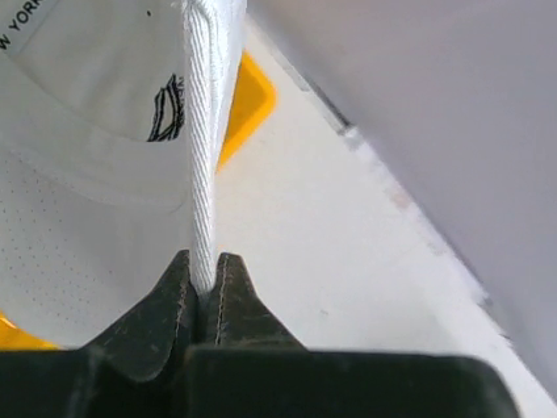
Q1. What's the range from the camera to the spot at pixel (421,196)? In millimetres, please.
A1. Roughly 651 millimetres from the viewpoint.

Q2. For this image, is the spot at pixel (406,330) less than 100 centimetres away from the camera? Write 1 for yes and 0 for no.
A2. 1

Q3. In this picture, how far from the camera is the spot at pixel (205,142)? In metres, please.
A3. It's 0.113 metres away.

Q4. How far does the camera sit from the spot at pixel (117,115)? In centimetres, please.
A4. About 19.9 centimetres.

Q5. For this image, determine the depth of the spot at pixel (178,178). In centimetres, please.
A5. Roughly 18.7 centimetres from the viewpoint.

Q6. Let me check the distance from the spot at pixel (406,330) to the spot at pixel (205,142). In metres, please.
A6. approx 0.577 metres

